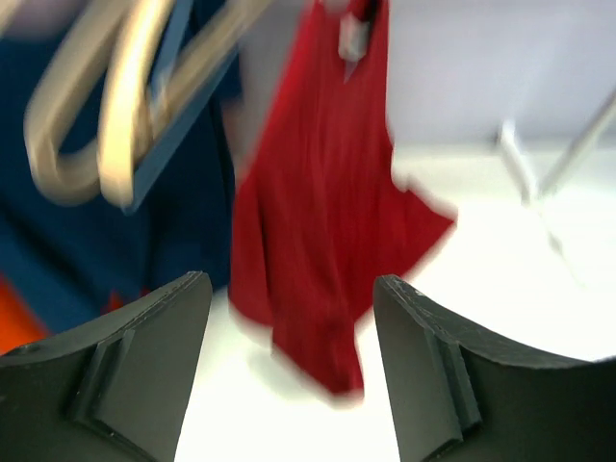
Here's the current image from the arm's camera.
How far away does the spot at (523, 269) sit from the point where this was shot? About 24.8 inches.
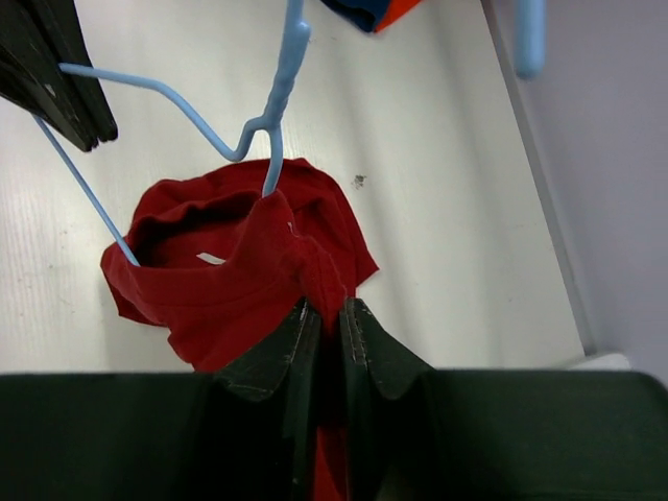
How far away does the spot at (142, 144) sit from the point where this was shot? About 17.3 inches.
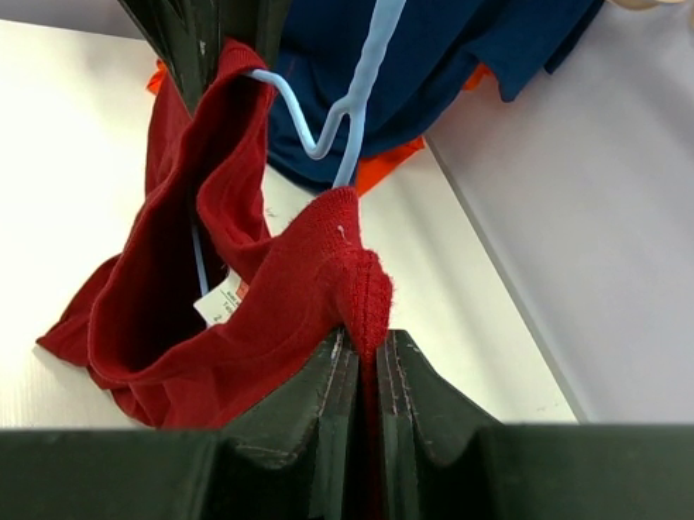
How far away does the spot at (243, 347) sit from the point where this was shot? About 7.2 inches.
